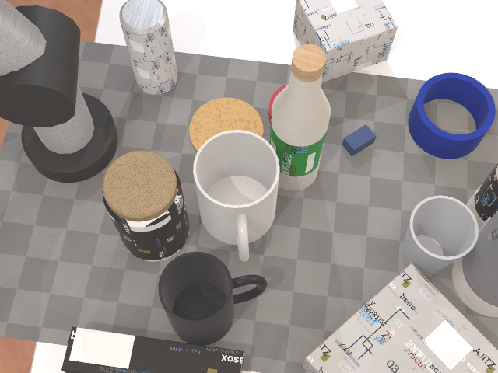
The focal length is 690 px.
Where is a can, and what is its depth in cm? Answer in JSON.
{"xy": [149, 44], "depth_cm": 76.7}
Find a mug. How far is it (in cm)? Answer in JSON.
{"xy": [236, 182], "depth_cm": 81.6}
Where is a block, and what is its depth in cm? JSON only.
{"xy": [359, 140], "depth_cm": 82.4}
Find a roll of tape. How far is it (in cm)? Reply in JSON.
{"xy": [461, 95], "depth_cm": 85.0}
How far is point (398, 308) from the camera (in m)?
0.700
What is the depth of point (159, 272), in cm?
77.5
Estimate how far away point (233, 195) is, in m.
0.809
